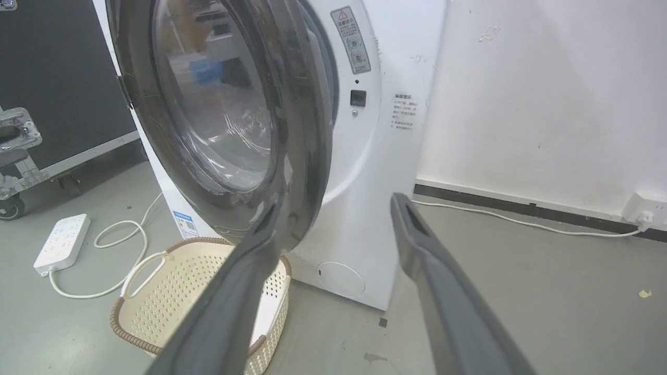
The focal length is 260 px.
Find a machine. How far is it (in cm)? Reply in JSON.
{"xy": [375, 172], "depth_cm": 39.1}
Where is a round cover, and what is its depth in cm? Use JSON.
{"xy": [341, 278], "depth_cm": 56.2}
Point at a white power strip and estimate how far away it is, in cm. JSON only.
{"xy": [61, 244], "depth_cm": 74.5}
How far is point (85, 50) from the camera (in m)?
0.90
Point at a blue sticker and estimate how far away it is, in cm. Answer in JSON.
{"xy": [185, 224], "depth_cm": 70.2}
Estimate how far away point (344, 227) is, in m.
0.48
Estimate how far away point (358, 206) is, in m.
0.44
